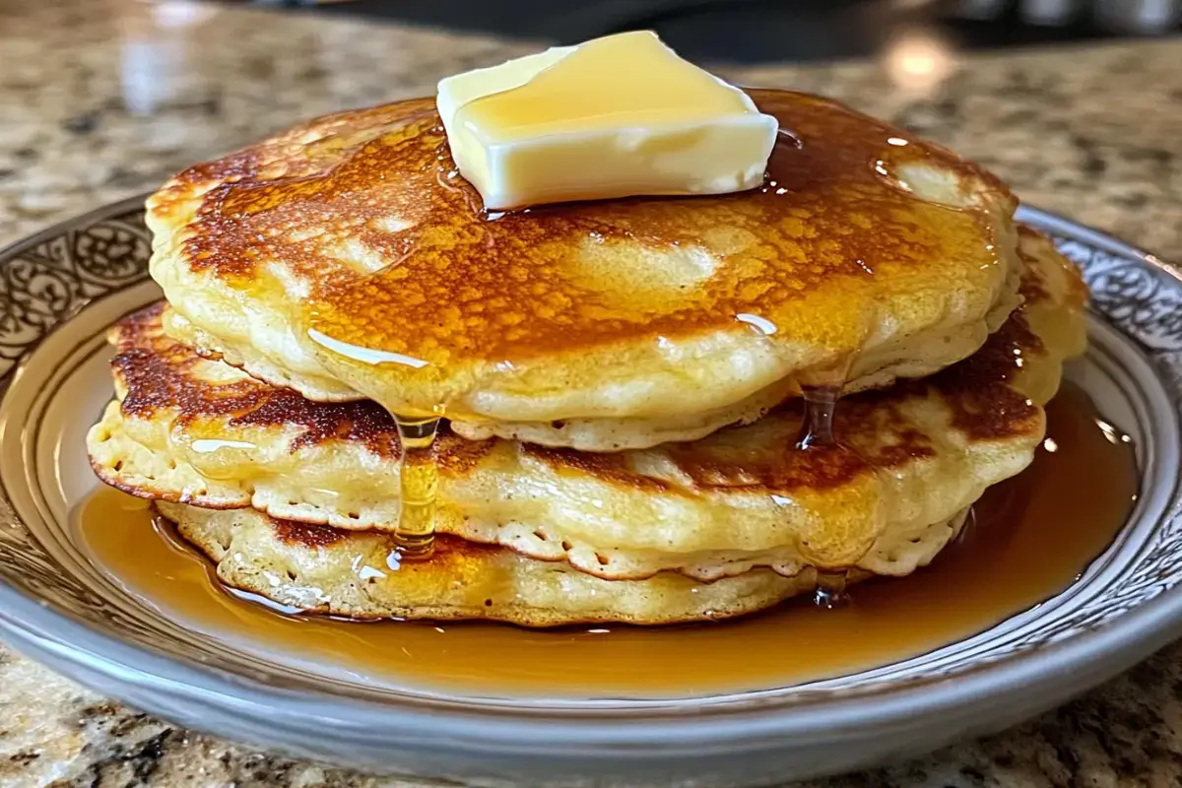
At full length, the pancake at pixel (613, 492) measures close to 13 centimetres.
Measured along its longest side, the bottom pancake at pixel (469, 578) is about 10 centimetres.
